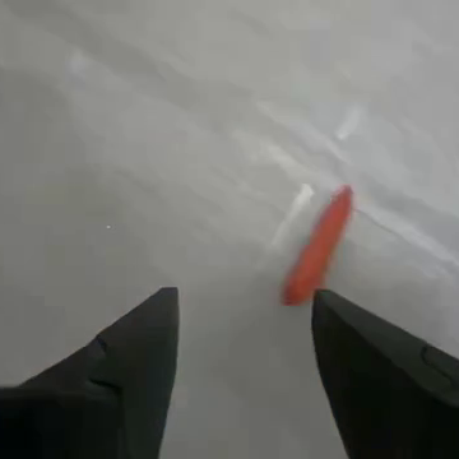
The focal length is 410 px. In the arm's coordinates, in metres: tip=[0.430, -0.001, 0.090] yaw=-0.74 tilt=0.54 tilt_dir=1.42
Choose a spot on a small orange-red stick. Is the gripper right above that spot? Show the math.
Small orange-red stick: at (319, 245)
Going straight down, the gripper lands at: (290, 286)
Offset right in the picture ≈ 0.014 m
Offset up in the picture ≈ 0.019 m
Picture right, in the arm's axes = (cos(yaw), sin(yaw)) = (cos(-0.74), sin(-0.74)) = (0.738, -0.674)
Picture up, in the arm's axes = (-sin(yaw), cos(yaw)) = (0.674, 0.738)
Move = offset right * picture right + offset up * picture up = 0.014 * (0.738, -0.674) + 0.019 * (0.674, 0.738) = (0.023, 0.005) m
Goal = tip + move = (0.430, -0.001) + (0.023, 0.005) = (0.453, 0.004) m
Distance to move = sqrt(0.023^2 + 0.005^2) = 0.024 m
Lined up (within 0.02 m)? 0.024 >= 0.02, so no
